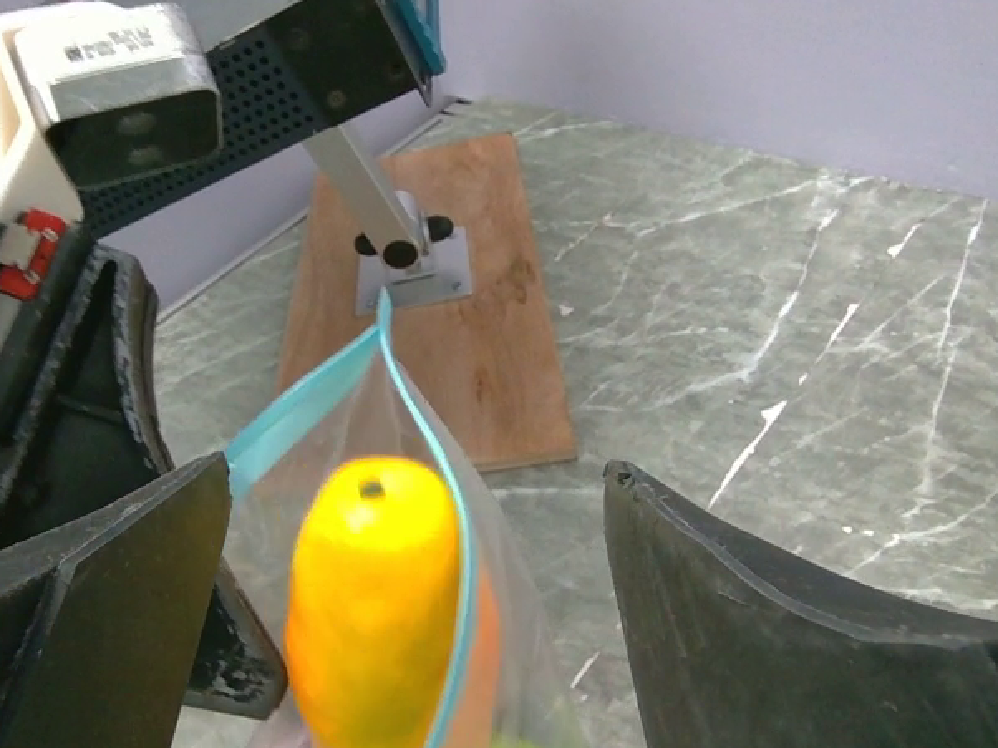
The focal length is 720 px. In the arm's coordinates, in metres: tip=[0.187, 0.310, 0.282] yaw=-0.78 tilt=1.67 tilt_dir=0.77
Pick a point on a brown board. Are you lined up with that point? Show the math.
Brown board: at (476, 345)
Where the gripper would land if lowered vertically: (452, 572)
Error right in the picture: about -0.024 m (as if seen from straight overhead; perspective puts the point's pixel right of the landing spot)
Error up in the picture: about 0.324 m
Picture right, in the arm's axes = (cos(yaw), sin(yaw)) = (cos(-0.78), sin(-0.78)) = (0.711, -0.703)
Picture up, in the arm's axes = (-sin(yaw), cos(yaw)) = (0.703, 0.711)
Move = error right * picture right + error up * picture up = -0.024 * (0.711, -0.703) + 0.324 * (0.703, 0.711) = (0.211, 0.247) m
Target = tip + move = (0.187, 0.310) + (0.211, 0.247) = (0.398, 0.557) m
Distance to move = sqrt(0.211^2 + 0.247^2) = 0.325 m
Lined up (within 0.02 m)? 0.325 >= 0.02, so no
